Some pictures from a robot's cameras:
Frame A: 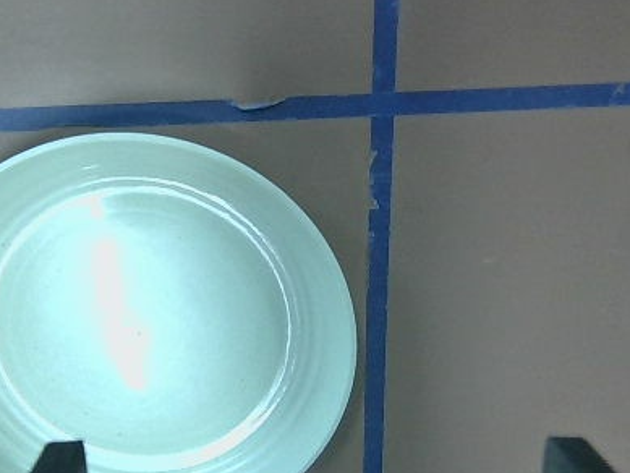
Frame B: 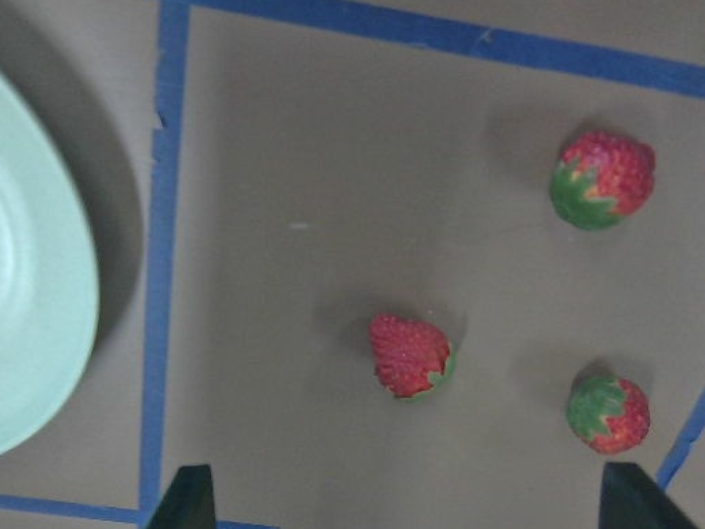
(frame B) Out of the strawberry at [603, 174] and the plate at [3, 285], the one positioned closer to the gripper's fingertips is the strawberry.
